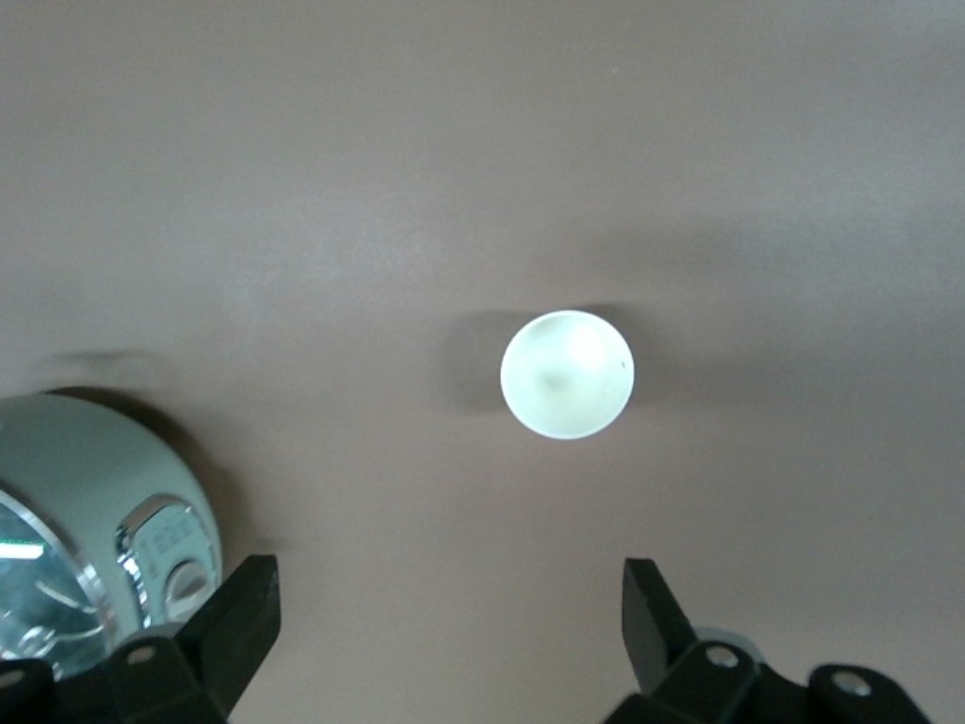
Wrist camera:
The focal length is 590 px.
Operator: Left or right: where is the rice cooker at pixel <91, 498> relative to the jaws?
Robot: left
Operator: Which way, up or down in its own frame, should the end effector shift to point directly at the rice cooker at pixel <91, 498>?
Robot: down
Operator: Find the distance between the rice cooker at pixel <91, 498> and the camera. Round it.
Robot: 35 centimeters
